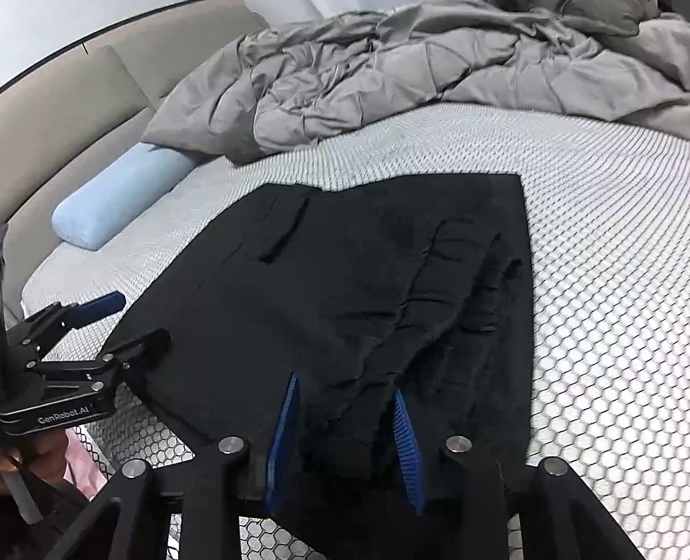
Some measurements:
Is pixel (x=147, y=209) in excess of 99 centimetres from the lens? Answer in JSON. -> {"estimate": false}
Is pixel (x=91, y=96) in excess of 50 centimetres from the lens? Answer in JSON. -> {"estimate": true}
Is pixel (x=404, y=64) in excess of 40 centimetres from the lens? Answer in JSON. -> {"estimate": true}
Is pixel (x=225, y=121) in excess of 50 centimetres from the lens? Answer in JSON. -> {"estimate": true}
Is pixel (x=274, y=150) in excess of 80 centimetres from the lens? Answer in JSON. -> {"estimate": false}
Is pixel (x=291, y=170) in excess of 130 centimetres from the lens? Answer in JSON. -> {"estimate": false}
